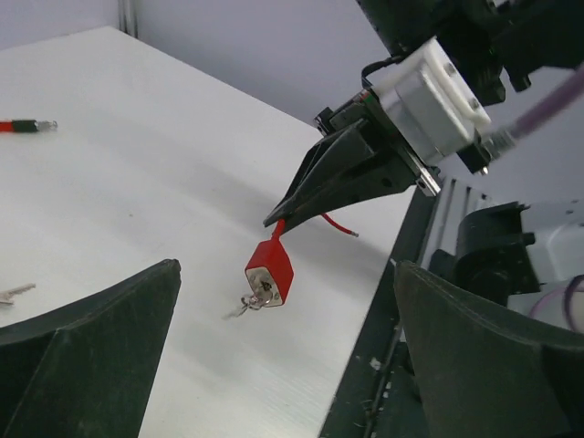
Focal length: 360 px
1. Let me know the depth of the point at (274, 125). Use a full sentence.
The distance between the lens and the point at (274, 125) is 24.7 inches.
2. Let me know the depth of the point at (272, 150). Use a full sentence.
The distance between the lens and the point at (272, 150) is 22.6 inches.
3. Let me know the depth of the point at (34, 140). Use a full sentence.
The distance between the lens and the point at (34, 140) is 17.9 inches.
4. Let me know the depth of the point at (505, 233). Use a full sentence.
The distance between the lens and the point at (505, 233) is 12.8 inches.
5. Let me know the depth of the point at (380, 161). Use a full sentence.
The distance between the lens and the point at (380, 161) is 8.7 inches.
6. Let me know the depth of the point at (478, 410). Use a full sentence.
The distance between the lens and the point at (478, 410) is 3.3 inches.
